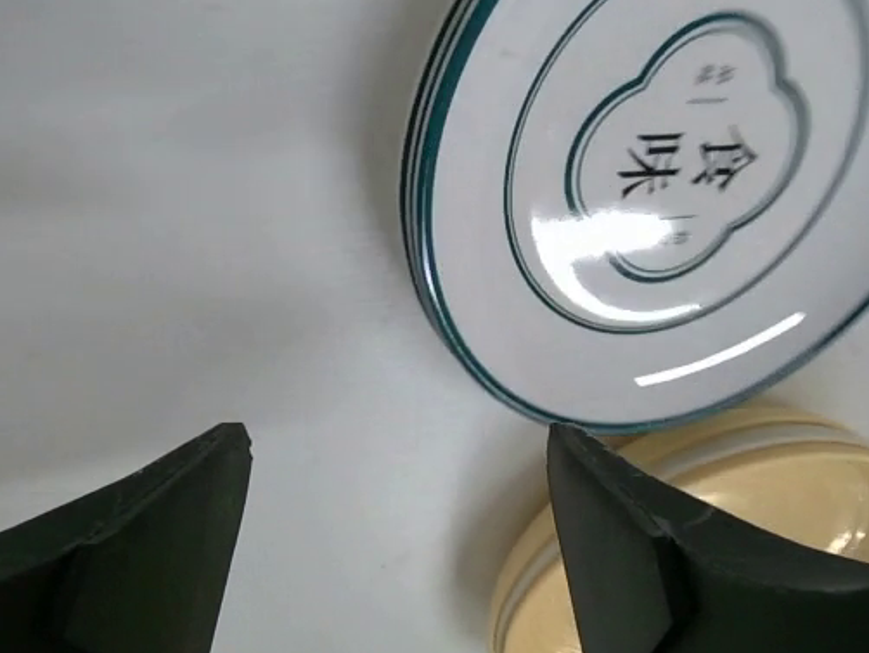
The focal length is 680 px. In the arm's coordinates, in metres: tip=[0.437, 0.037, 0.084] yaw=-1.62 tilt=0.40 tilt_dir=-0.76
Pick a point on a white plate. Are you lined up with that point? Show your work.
White plate: at (695, 144)
Going straight down, the gripper lands at: (343, 303)
Error right in the picture ≈ 0.104 m
Error up in the picture ≈ 0.040 m
Picture right, in the arm's axes = (cos(yaw), sin(yaw)) = (cos(-1.62), sin(-1.62)) = (-0.049, -0.999)
Picture up, in the arm's axes = (-sin(yaw), cos(yaw)) = (0.999, -0.049)
Move = error right × picture right + error up × picture up = 0.104 × (-0.049, -0.999) + 0.040 × (0.999, -0.049) = (0.035, -0.106) m
Target = tip + move = (0.437, 0.037) + (0.035, -0.106) = (0.472, -0.069) m
Distance to move = √(0.035² + (-0.106)²) = 0.112 m
Lined up (within 0.02 m)? 0.112 ≥ 0.02, so no
